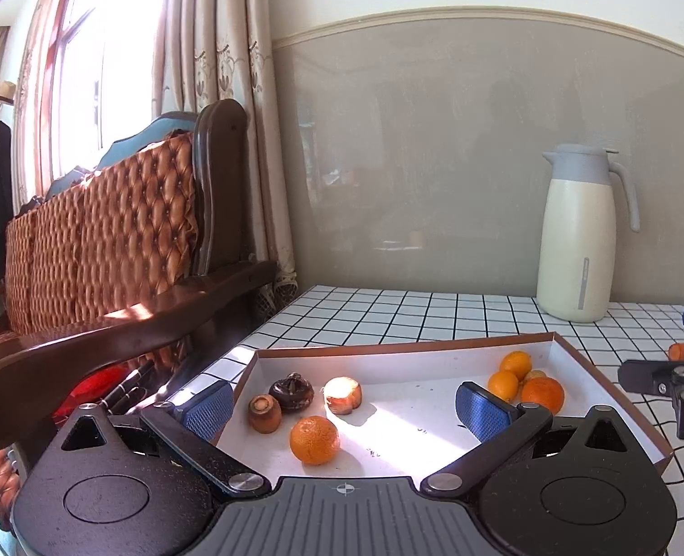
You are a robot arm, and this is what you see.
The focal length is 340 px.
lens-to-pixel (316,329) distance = 49.7 cm
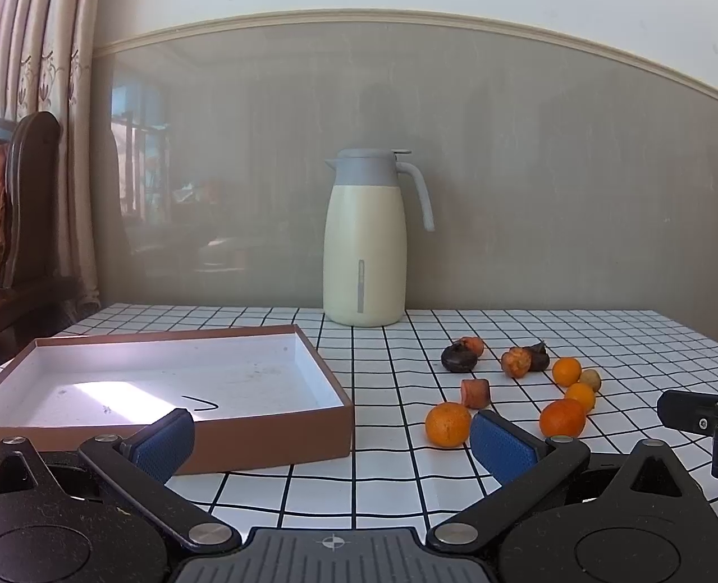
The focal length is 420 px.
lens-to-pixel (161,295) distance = 78.0 cm
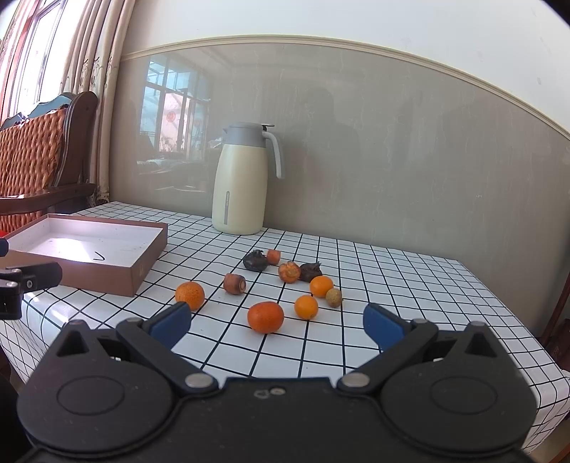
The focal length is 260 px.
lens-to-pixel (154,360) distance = 6.2 cm
